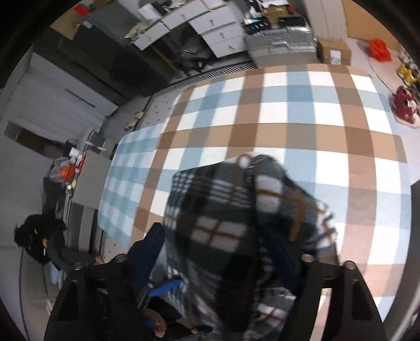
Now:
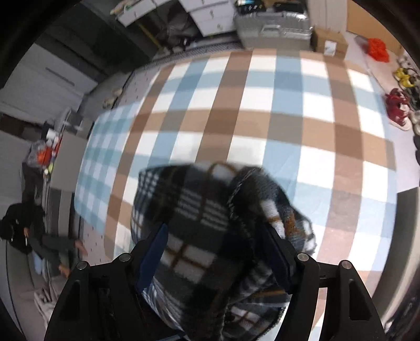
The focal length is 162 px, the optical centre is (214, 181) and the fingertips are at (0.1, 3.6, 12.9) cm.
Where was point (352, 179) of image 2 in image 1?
[366, 176]
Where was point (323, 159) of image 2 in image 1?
[337, 160]
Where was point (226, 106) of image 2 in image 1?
[245, 121]
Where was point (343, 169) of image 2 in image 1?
[357, 168]
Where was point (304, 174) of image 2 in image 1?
[321, 176]
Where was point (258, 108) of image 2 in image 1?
[275, 121]
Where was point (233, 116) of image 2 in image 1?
[253, 130]
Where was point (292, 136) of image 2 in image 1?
[307, 143]
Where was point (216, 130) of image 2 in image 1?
[238, 144]
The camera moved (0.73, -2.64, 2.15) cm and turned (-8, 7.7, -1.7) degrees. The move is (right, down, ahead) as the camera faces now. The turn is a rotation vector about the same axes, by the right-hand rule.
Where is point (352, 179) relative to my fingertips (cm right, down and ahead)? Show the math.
In image 1: (366, 176)
Lens distortion: too large to triangulate
Depth by eye: about 19.5 cm
Right of the camera: about 22.8 cm
Down from the camera: about -0.3 cm
From the fingertips = (right, down, depth) - fingertips = (22.8, -0.3, 19.5) - (0.1, 3.6, 12.9) = (22.7, -3.9, 6.6) cm
Would closing now pinch that exact spot? no
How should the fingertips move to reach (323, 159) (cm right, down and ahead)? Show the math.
In image 1: (337, 160)
Lens distortion: too large to triangulate
Depth by eye: about 22.2 cm
Right of the camera: about 17.9 cm
Down from the camera: about -3.6 cm
From the fingertips = (right, down, depth) - fingertips = (17.9, -3.6, 22.2) - (0.1, 3.6, 12.9) = (17.8, -7.2, 9.3) cm
Would closing now pinch that exact spot? no
